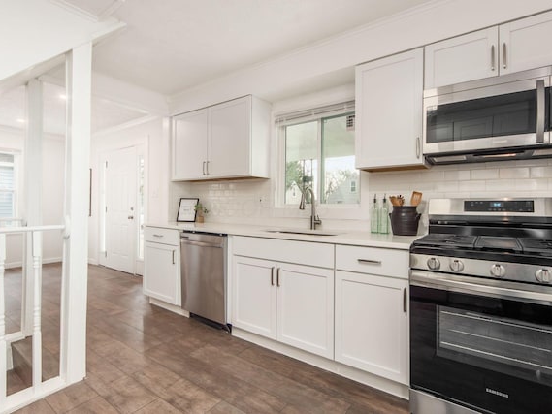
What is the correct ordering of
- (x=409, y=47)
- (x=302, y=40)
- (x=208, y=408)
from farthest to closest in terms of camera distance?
(x=302, y=40) > (x=409, y=47) > (x=208, y=408)

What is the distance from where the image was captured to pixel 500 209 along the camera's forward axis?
2.04 metres

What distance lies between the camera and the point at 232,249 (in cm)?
268

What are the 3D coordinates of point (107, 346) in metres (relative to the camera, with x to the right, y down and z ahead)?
(-1.37, 1.13, 2.46)

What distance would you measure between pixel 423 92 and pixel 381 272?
1235 millimetres

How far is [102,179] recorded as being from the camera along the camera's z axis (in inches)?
218

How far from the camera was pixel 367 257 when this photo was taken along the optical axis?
1.96 m

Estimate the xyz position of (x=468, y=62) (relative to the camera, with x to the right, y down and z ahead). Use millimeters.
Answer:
(1202, -906, 1966)

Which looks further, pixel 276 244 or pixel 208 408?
pixel 276 244

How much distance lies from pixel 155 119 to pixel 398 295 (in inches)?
157

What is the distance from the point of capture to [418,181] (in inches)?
95.0

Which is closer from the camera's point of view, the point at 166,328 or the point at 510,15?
the point at 510,15

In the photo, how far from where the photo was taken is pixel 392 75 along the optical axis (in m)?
2.23

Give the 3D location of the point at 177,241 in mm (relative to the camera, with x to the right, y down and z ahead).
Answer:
(-1022, 360, 3149)

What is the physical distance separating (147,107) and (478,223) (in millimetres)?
3544

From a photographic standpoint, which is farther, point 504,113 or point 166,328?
point 166,328

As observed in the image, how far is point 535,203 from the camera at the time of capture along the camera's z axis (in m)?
1.95

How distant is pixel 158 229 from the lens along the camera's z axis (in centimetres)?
335

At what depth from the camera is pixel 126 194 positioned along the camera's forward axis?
507 cm

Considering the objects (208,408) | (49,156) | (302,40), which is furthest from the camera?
(49,156)

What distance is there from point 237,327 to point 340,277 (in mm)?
1115

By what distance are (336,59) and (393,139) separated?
2.72 ft

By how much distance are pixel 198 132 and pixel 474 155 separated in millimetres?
2702
